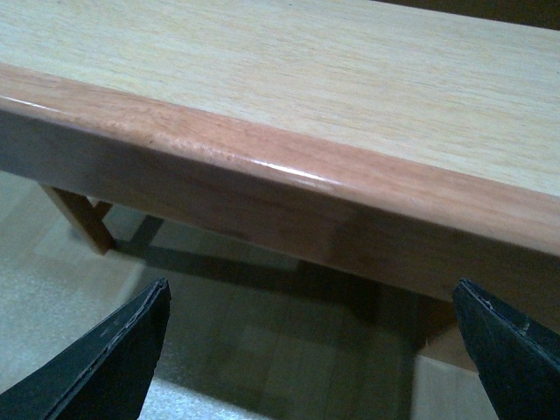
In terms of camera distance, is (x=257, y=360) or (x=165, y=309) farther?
(x=257, y=360)

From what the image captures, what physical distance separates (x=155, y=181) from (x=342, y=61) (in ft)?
0.377

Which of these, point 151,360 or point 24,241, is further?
point 24,241

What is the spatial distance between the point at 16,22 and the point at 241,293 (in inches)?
27.68

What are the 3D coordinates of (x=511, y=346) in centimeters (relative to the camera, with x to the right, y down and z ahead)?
(5.3, 3.0, 7.9)

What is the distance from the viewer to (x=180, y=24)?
194mm

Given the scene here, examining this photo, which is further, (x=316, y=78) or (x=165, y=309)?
(x=316, y=78)

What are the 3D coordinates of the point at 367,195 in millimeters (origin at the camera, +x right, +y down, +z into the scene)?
(26, -5, 103)

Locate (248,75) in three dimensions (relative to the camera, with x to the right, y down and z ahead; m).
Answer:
(-0.016, -0.067, 0.169)

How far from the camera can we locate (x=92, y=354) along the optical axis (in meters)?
0.070

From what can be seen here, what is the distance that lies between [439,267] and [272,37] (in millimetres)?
149

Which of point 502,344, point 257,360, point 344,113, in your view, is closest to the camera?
point 502,344

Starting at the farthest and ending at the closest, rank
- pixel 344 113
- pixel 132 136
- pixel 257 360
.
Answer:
1. pixel 257 360
2. pixel 344 113
3. pixel 132 136

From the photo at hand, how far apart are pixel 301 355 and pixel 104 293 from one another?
47.5 centimetres

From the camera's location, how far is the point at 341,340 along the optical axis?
31.05 inches

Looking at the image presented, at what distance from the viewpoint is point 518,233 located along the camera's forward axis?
9.8 centimetres

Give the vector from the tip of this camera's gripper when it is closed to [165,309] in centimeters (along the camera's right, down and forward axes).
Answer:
(-4.1, 0.5, -0.1)

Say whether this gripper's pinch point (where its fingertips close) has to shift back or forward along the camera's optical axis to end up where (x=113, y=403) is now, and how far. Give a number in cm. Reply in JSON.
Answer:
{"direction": "back", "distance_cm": 2.7}

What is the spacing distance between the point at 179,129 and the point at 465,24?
194mm

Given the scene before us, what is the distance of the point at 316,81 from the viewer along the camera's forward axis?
16.8cm

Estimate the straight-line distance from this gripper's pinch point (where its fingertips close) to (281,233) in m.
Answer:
0.033

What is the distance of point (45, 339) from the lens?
75.0 cm

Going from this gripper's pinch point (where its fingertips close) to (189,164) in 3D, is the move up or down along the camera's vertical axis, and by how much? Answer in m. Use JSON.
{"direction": "up", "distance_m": 0.039}

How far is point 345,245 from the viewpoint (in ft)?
0.399

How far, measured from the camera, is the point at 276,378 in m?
0.745

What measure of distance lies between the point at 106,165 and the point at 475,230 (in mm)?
127

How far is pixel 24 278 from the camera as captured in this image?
81.4cm
